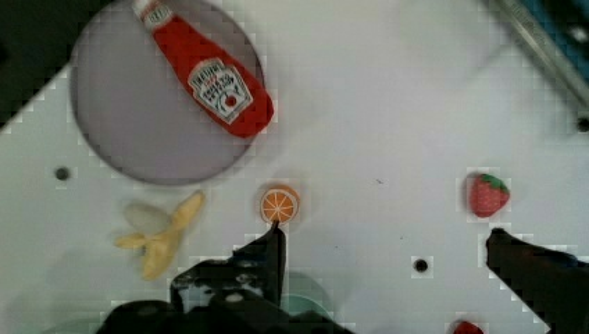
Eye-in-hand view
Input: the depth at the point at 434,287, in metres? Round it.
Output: Approximately 0.51 metres
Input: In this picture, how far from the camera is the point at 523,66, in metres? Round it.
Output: Approximately 0.51 metres
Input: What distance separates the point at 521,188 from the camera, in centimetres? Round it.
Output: Approximately 51 centimetres
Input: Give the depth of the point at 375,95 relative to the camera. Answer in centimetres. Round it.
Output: Approximately 51 centimetres
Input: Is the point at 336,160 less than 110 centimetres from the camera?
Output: Yes
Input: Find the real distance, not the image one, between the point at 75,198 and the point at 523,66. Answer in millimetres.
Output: Approximately 547 millimetres
